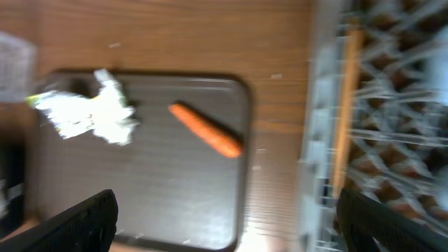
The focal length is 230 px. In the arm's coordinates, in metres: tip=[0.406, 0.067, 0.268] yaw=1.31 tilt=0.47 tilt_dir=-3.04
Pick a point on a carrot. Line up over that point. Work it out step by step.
Carrot: pixel (215, 136)
Spot straight below the gripper: (253, 147)
Gap right in the picture: about -0.059 m
Gap up in the picture: about 0.018 m
Picture right, in the arm's axes = (cos(yaw), sin(yaw)) = (cos(1.31), sin(1.31)) = (0.258, 0.966)
Picture up, in the arm's axes = (-sin(yaw), cos(yaw)) = (-0.966, 0.258)
Move = gap right * picture right + gap up * picture up = -0.059 * (0.258, 0.966) + 0.018 * (-0.966, 0.258) = (-0.033, -0.052) m
Target = tip + move = (0.406, 0.067) + (-0.033, -0.052) = (0.373, 0.015) m
Distance to move = sqrt((-0.033)^2 + (-0.052)^2) = 0.062 m
Lined up before the move (within 0.02 m)? 0.062 >= 0.02, so no
